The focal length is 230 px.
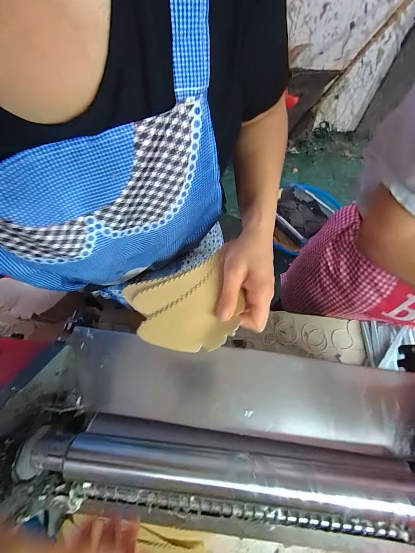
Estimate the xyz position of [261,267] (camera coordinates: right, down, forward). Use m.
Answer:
(0.062, -0.010, 0.268)

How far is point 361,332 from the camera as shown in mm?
513

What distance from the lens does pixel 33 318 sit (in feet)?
1.525

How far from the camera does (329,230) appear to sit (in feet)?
1.631

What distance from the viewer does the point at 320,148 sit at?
185.2 cm

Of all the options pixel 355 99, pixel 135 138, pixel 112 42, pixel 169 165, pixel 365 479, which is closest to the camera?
pixel 112 42

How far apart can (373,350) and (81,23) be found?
625mm

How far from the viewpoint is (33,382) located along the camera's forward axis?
264 millimetres

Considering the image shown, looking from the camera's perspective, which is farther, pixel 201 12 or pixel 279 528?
pixel 279 528

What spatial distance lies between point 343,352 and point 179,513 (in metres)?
0.408

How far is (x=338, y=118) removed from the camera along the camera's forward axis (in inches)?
69.40

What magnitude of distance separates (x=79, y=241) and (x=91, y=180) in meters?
0.057

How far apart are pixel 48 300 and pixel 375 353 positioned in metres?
0.681

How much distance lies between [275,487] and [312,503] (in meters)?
0.038

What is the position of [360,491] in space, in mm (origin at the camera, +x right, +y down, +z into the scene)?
(150, 211, 229)

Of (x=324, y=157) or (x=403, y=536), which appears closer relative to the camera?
(x=403, y=536)

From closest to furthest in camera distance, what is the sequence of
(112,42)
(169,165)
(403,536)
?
(112,42) < (169,165) < (403,536)

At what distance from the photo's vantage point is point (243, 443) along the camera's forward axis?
263mm

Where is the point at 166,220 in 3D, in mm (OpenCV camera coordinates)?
(-43, -58, 243)

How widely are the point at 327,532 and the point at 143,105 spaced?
477 millimetres

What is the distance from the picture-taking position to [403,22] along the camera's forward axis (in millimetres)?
1272

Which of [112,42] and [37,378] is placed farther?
[37,378]

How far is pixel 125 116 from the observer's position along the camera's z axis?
16.8 cm
